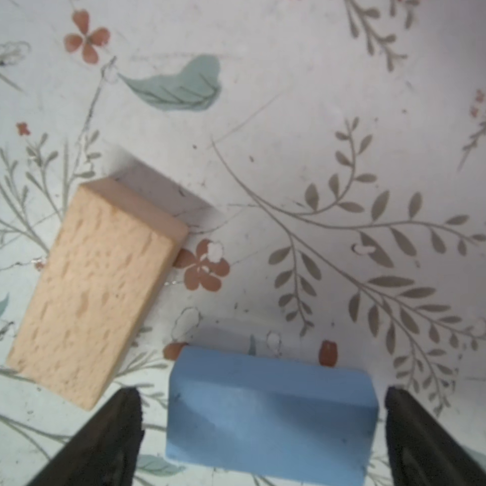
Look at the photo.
Getting the TCP in line with the light blue block takes 0.001 m to the right and 0.005 m down.
